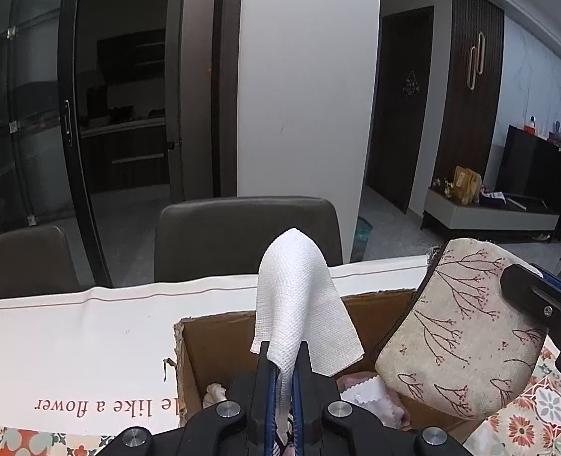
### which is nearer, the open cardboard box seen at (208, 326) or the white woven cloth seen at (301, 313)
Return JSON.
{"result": "white woven cloth"}

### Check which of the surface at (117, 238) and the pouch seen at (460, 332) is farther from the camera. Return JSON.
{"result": "surface at (117, 238)"}

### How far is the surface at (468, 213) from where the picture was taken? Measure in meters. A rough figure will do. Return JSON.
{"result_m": 2.1}

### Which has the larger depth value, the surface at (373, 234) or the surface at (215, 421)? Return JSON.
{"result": "surface at (373, 234)"}

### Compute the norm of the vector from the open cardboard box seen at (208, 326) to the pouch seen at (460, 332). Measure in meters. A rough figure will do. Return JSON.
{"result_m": 0.2}

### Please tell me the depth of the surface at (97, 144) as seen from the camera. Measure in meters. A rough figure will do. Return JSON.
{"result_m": 2.8}

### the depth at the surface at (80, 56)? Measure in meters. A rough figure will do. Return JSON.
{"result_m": 2.4}

